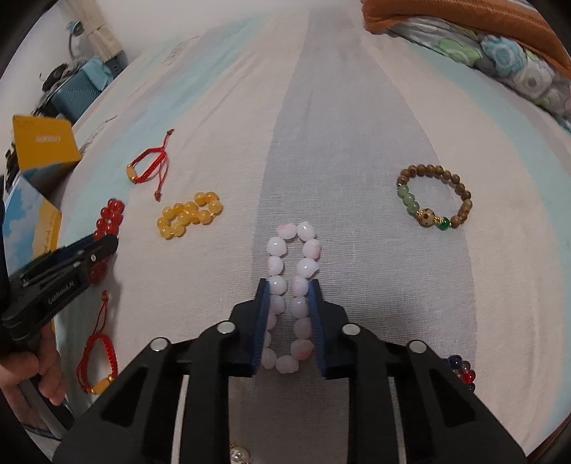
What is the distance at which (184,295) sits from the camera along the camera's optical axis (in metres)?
0.134

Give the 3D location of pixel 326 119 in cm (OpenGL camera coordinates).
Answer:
(4.0, 11.1, -19.5)

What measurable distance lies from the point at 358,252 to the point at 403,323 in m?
0.052

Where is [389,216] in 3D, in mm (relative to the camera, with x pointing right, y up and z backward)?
(69, 10, -136)

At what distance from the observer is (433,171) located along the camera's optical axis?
14.0cm

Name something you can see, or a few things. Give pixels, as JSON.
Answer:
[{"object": "dark multicolour bracelet", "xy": [464, 372]}, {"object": "pink-white bead bracelet", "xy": [276, 246]}]

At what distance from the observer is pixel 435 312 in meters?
0.102

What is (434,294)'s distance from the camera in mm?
107

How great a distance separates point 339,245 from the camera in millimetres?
133

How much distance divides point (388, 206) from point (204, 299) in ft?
0.451

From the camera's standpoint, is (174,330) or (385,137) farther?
(385,137)

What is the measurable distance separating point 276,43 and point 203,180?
19.03 inches

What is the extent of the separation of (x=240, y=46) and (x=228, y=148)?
19.79 inches

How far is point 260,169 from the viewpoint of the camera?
0.567 feet

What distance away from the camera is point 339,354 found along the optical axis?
0.222 feet

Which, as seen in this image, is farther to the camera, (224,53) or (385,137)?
(224,53)

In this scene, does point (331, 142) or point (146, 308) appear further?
point (331, 142)

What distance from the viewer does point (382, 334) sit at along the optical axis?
104 mm
